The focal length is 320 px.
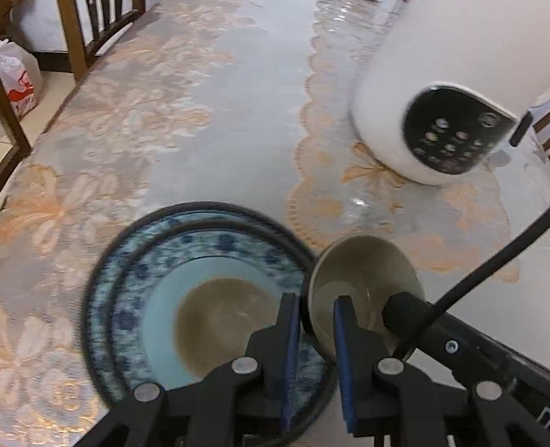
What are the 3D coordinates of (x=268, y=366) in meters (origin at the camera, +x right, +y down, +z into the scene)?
(-0.003, 0.039, 0.082)

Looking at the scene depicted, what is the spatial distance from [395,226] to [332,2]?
0.53m

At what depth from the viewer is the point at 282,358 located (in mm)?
84

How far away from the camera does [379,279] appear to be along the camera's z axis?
14.5cm

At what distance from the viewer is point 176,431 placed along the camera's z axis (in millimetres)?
67

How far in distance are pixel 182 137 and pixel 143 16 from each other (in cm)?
26.8

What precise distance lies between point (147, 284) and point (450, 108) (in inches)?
10.42

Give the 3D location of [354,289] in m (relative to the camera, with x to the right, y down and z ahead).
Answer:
(0.037, 0.032, 0.147)

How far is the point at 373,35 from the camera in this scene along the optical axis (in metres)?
0.50

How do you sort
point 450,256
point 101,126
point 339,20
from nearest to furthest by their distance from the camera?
point 101,126 → point 450,256 → point 339,20

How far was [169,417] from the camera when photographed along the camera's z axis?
6.6cm

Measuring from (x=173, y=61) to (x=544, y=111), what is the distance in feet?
4.76

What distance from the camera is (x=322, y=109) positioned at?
0.34m

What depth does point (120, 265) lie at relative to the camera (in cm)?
19.8

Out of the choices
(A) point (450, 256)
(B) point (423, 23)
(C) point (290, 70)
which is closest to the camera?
(B) point (423, 23)

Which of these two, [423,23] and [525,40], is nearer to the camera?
[525,40]

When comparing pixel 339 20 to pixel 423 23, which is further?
pixel 339 20

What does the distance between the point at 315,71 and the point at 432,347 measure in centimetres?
37.5

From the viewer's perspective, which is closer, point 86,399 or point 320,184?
point 86,399

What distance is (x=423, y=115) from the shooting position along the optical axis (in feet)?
0.79

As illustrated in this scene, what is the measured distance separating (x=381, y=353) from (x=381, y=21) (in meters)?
0.69

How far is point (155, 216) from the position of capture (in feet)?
0.70

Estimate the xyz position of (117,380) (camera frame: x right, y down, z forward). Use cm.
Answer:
(-9.5, 9.1, 15.6)
